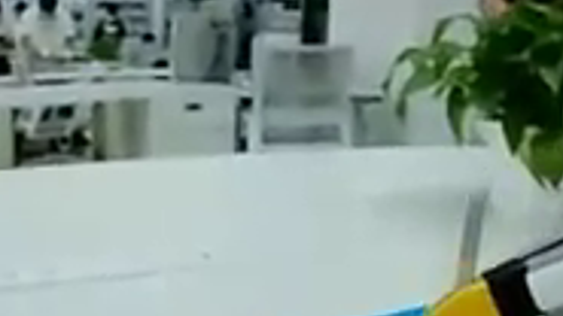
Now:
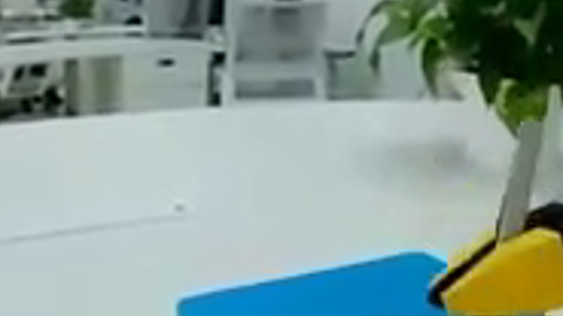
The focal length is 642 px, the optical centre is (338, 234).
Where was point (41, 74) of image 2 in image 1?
[68, 115]
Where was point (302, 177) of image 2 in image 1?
[328, 226]
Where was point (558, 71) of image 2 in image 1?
out of view
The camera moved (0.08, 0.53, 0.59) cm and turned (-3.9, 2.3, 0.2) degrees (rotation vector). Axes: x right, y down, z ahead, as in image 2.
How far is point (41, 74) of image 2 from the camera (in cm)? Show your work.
Match in image 1: (68, 115)
Lens distortion: too large to triangulate
Depth by eye ~ 414.3 cm
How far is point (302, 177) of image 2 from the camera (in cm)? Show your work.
Match in image 1: (328, 226)
Lens distortion: small
With the camera's turn undone = (328, 226) rotated by (3.9, -2.3, -0.2) degrees = (302, 182)
Parallax in y = 182 - 177 = 5 px, too small to triangulate
Depth by eye ~ 76.2 cm
